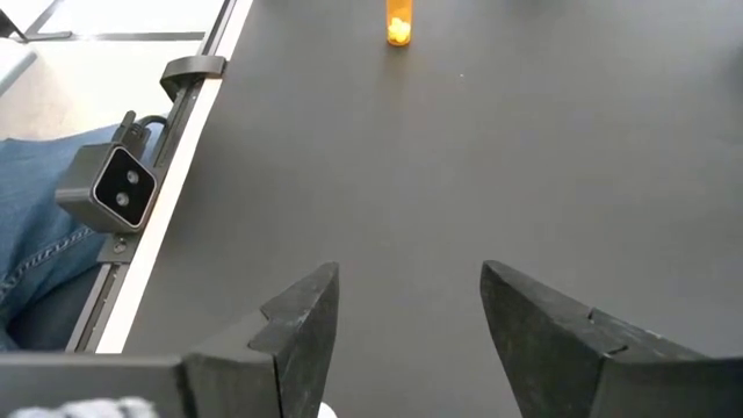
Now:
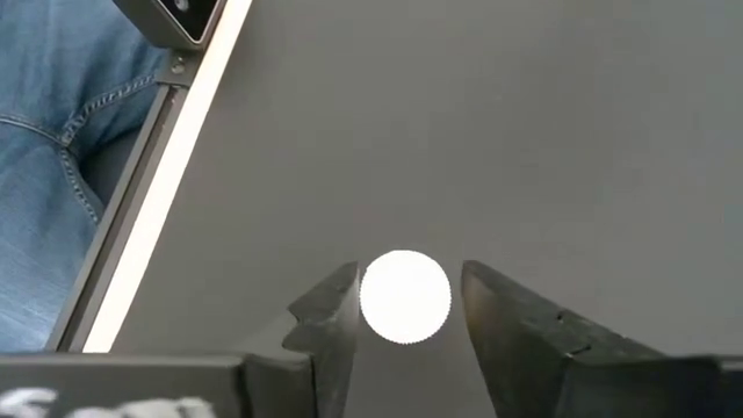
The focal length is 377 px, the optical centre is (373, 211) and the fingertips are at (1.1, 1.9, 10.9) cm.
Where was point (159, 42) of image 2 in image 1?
[101, 229]
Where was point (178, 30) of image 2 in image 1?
[118, 221]
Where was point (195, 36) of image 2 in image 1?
[134, 222]
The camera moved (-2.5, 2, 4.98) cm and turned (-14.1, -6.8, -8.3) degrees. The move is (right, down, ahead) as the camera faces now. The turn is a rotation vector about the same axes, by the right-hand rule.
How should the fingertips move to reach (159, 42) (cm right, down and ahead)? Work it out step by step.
Same point in image 1: (101, 229)
Lens distortion: small
With the camera's turn undone = (101, 229) rotated by (14.1, 6.8, 8.3) degrees = (164, 103)
Shift in y = 103 - 42 = 61 px
Pixels from centre = 103 - 211 = -108 px
Depth = (focal length · move down - pixels from centre · move ahead) / shift = (377 · 2 - (-108) · 4.98) / 61 = (754 - (-537.84)) / 61 = 1291.84 / 61 = 21.2 cm
Right of the camera ≈ -12.2 cm
Down from the camera ≈ -9.6 cm
From the fingertips = (right, down, depth) - fingertips = (-12.2, -9.6, 21.2) - (1.1, 1.9, 10.9) = (-13.3, -11.5, 10.3) cm
Between the fingers? no
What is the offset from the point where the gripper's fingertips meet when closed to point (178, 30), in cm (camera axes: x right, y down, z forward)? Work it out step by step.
Same point in image 1: (118, 221)
Lens distortion: small
With the camera's turn undone = (118, 221) rotated by (14.1, 6.8, 8.3) degrees = (179, 97)
Shift in y = 97 - 30 = 67 px
Pixels from centre = 97 - 211 = -114 px
Depth = (focal length · move down - pixels from centre · move ahead) / shift = (377 · 2 - (-114) · 4.98) / 67 = (754 - (-567.72)) / 67 = 1321.72 / 67 = 19.7 cm
Right of the camera = (x - centre x) · depth / focal length = (178 - 373) · 19.7 / 377 = -10.2 cm
Down from the camera = (y - centre y) · depth / focal length = (30 - 211) · 19.7 / 377 = -9.5 cm
From the fingertips = (right, down, depth) - fingertips = (-10.2, -9.5, 19.7) - (1.1, 1.9, 10.9) = (-11.3, -11.4, 8.8) cm
Between the fingers? no
